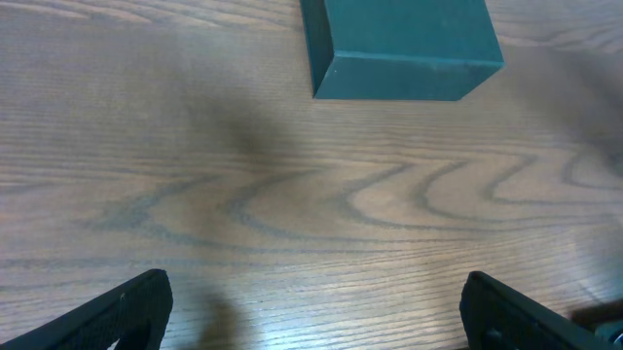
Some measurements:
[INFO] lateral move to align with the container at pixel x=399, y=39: Right 0.086 meters.
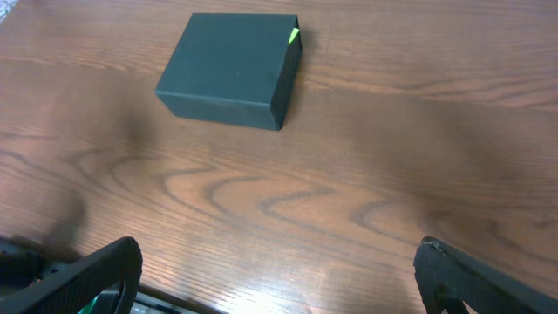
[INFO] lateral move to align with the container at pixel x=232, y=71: Left 0.072 meters.
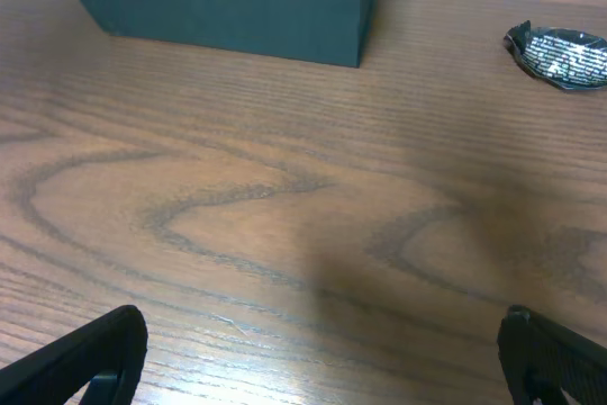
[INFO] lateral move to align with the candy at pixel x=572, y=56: Right 0.156 meters.
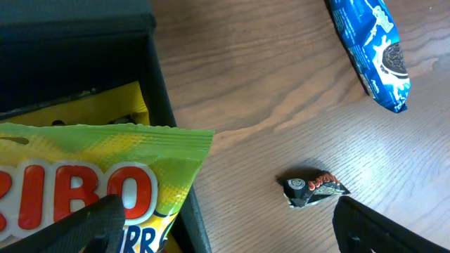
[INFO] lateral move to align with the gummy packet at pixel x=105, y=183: Left 0.047 meters.
